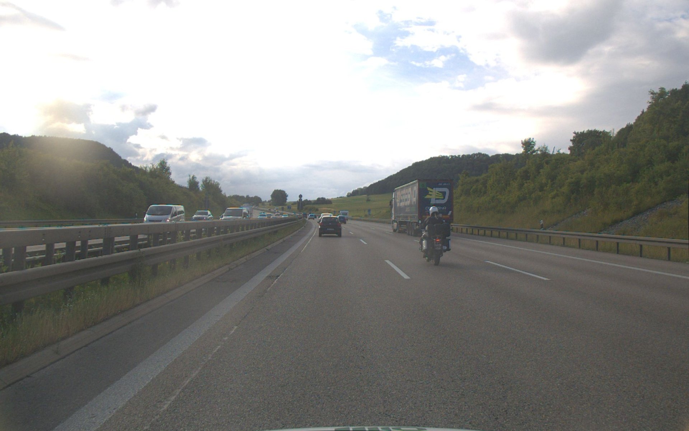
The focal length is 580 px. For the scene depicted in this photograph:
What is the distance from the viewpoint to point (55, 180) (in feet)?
180

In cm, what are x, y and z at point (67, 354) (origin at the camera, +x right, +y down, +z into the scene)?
(-302, 145, 619)

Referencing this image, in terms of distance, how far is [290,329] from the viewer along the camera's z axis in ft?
25.7

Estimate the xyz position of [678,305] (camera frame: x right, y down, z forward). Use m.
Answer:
(5.74, 1.55, 10.14)

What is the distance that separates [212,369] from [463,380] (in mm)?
2437

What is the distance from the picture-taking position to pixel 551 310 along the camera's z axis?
9572mm

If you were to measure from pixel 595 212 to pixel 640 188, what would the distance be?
10.9ft

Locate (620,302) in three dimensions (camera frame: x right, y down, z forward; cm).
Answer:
(487, 155, 1042)

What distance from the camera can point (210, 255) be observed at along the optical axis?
1745cm

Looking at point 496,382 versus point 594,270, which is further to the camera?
point 594,270

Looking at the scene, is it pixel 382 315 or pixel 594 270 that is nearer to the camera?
pixel 382 315

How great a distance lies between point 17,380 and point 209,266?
30.4ft

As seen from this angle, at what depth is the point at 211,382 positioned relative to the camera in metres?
5.35

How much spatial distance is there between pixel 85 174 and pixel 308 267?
54.9m

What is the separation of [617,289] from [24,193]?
5218cm

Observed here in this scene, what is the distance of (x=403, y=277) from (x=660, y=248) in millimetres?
16707

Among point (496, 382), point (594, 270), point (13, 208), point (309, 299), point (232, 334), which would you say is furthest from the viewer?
point (13, 208)

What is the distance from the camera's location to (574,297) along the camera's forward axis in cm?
1105

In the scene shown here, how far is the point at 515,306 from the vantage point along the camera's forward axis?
9.98 m

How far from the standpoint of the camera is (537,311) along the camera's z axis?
30.7ft

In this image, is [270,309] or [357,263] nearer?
[270,309]

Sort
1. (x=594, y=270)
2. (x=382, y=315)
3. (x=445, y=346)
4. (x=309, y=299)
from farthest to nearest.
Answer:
(x=594, y=270) > (x=309, y=299) > (x=382, y=315) > (x=445, y=346)

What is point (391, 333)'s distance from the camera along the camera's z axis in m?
7.50
